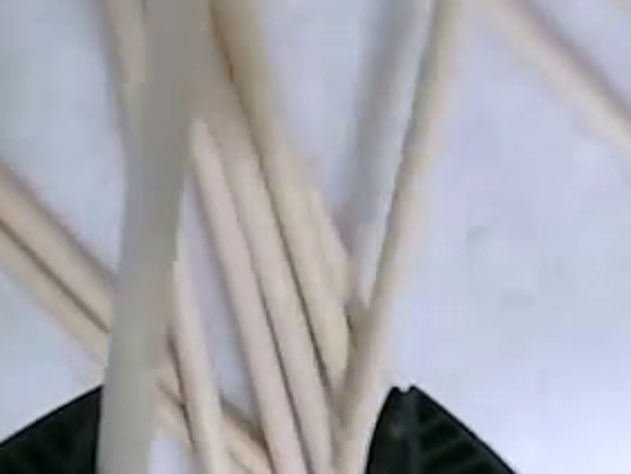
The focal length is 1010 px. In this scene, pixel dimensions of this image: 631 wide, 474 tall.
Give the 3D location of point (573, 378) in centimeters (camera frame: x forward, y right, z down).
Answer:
(19.1, 4.7, 2.6)

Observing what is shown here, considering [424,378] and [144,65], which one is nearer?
[144,65]

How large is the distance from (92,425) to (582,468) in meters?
0.112

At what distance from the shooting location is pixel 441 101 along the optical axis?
162mm

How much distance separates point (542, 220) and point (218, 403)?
0.217 feet

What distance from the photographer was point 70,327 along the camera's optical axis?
0.174 m

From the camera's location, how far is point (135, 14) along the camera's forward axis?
151 millimetres

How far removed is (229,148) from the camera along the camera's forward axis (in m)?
0.162

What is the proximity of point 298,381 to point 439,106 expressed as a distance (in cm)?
5.6

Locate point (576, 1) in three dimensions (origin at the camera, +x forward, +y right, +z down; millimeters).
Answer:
(156, 38, -34)

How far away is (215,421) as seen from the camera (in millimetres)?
187

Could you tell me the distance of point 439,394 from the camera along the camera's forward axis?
19.0 centimetres

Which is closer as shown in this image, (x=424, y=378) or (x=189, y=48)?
(x=189, y=48)

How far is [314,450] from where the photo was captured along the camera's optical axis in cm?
19.4

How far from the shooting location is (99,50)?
0.153 meters

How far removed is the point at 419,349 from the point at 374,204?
1.23 inches

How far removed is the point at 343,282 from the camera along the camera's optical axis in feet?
0.577

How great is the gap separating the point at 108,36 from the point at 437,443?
0.079 m

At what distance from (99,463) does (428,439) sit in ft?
0.138

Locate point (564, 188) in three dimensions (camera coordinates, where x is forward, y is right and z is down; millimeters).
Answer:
(171, 40, -8)
